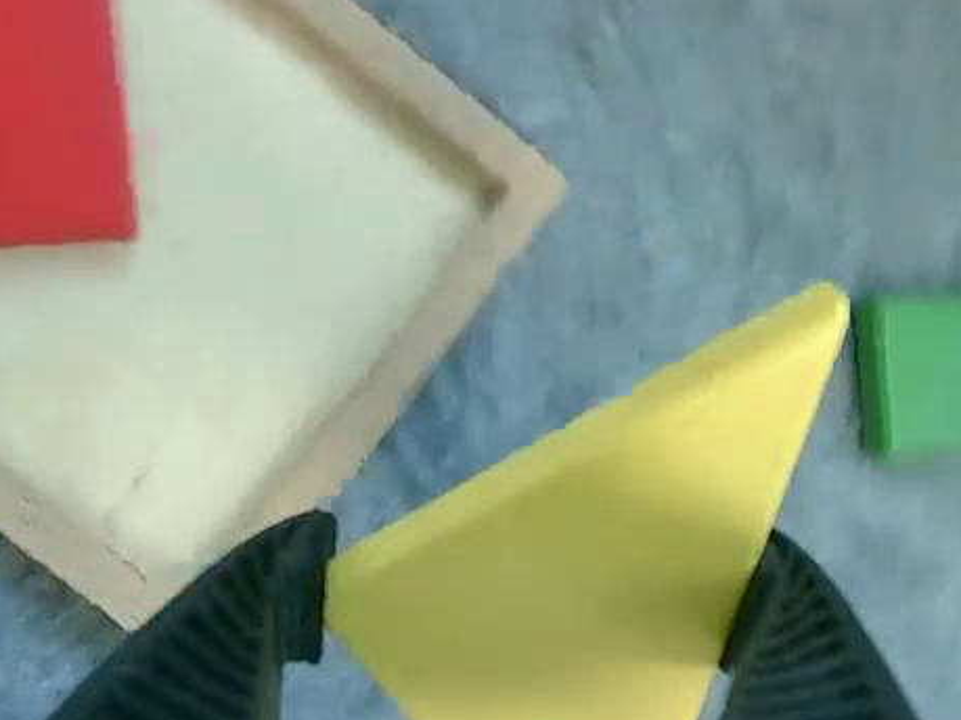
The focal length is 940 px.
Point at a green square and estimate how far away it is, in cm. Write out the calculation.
Pixel: (941, 381)
Edges: (934, 299), (943, 453)
Span in the image = √((943 − 934)² + (453 − 299)²) = 154 px
Physical span ≈ 3.4 cm
Distance from the camera = focal length × physical span / span in the image = 940 × 3.4 / 154 = 20.8 cm
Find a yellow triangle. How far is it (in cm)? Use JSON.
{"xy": [541, 614], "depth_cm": 10.8}
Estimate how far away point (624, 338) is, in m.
0.20
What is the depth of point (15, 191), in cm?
17.1
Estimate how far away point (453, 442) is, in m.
0.19
